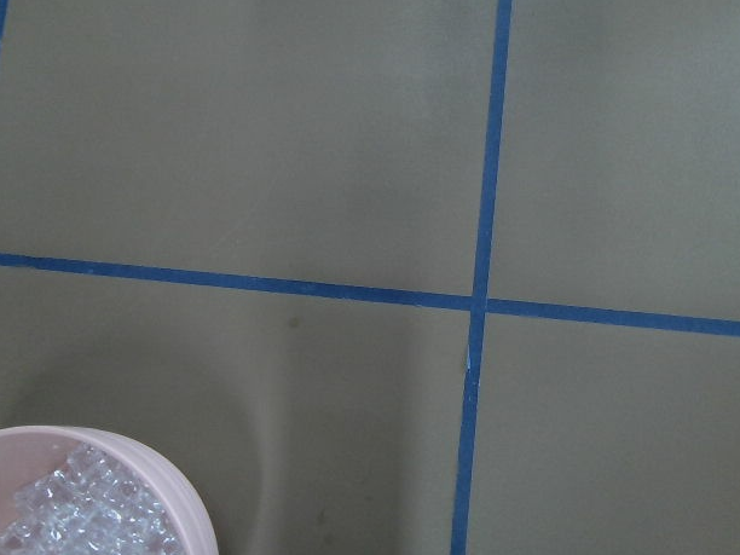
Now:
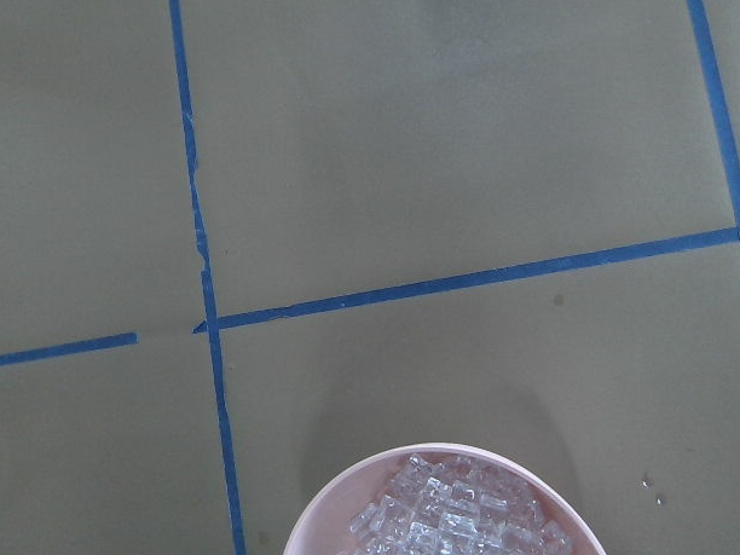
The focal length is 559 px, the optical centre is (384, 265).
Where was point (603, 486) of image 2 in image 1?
[281, 513]
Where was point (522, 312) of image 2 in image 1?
[257, 325]
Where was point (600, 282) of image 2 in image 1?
[336, 315]
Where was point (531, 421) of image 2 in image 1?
[233, 433]
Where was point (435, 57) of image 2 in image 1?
[251, 51]
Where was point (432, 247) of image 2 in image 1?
[192, 237]
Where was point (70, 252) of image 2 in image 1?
out of view
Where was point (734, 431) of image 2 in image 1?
[413, 490]
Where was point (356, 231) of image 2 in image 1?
[125, 201]
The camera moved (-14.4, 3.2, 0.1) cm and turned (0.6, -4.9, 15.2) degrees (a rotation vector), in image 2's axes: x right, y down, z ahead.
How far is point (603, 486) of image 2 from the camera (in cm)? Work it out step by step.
Match in image 1: (281, 513)
Lens distortion: small
Without the rotation = (281, 513) rotated by (-0.6, 4.9, -15.2) degrees = (398, 530)
Disparity in x = 398 − 603 = -205 px
Pixels from centre = 398 − 384 = 14 px
Depth = (focal length × move right − pixels from centre × move ahead) ÷ disparity = (559 × (-14.4) − 14 × 0.1) ÷ (-205) = (-8049.6 − 1.4) ÷ (-205) = -8051 ÷ (-205) = 39.3 cm
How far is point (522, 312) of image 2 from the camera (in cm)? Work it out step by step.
Match in image 1: (257, 325)
Lens distortion: small
Without the rotation = (257, 325) rotated by (-0.6, 4.9, -15.2) degrees = (326, 355)
Disparity in x = 326 − 522 = -196 px
Pixels from centre = 326 − 384 = -58 px
Depth = (focal length × move right − pixels from centre × move ahead) ÷ disparity = (559 × (-14.4) − (-58) × 0.1) ÷ (-196) = (-8049.6 − (-5.8)) ÷ (-196) = -8043.8 ÷ (-196) = 41.0 cm
